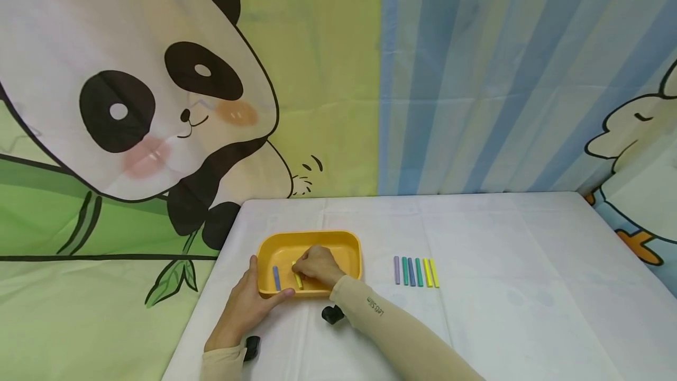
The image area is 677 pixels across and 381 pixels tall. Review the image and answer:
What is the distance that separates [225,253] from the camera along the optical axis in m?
0.67

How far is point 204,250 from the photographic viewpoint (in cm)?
62.3

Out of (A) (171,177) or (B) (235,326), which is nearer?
(B) (235,326)

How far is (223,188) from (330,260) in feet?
1.33

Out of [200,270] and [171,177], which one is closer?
[171,177]

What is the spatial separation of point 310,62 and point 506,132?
0.47m

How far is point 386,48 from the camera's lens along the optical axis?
43.9cm

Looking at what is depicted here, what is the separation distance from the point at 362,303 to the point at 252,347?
0.25 meters

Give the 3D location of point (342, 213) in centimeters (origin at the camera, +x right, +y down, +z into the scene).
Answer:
(0.4, 7.3, 73.9)

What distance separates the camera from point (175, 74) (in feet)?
1.57

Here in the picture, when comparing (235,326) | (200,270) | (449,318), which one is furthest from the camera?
(200,270)

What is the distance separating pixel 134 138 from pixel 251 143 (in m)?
0.23

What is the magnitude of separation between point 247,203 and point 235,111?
351 mm

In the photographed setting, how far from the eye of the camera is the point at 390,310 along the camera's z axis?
39.3cm

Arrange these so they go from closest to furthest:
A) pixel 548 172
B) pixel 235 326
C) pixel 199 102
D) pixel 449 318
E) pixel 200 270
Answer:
pixel 235 326
pixel 449 318
pixel 199 102
pixel 200 270
pixel 548 172

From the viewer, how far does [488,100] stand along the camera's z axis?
49.5 centimetres

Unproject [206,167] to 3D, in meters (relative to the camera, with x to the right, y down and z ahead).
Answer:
(-0.331, -0.065, 0.608)

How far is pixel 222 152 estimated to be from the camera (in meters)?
0.62

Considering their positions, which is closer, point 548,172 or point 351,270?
point 351,270

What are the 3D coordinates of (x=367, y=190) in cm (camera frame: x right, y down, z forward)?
(8.0, -0.3, 75.4)

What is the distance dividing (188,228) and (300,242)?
0.26 meters

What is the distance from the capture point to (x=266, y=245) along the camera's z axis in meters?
0.62

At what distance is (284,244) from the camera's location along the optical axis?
24.56 inches
